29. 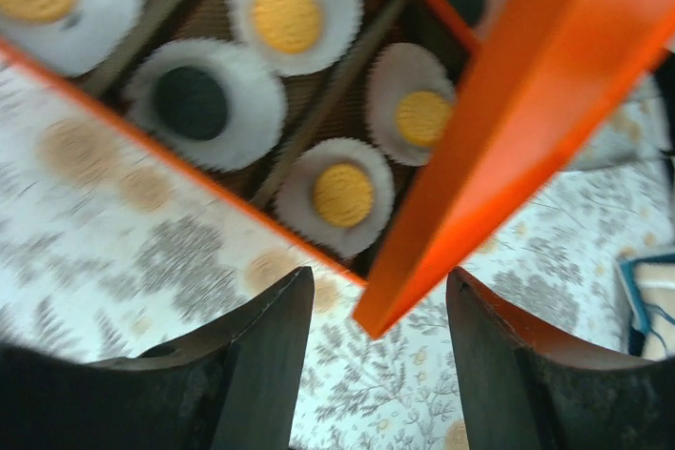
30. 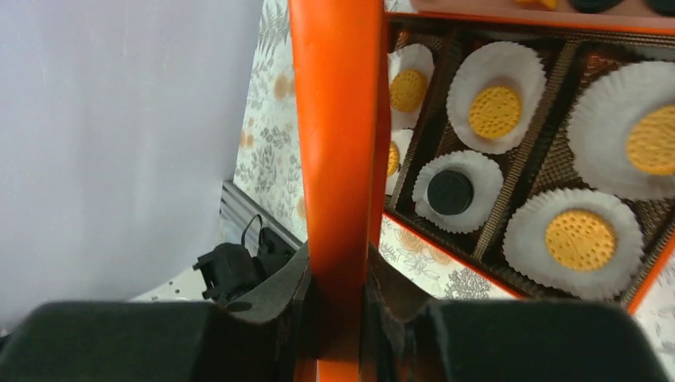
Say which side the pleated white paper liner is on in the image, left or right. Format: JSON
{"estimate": "right"}
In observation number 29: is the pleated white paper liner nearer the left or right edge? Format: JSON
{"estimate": "left"}
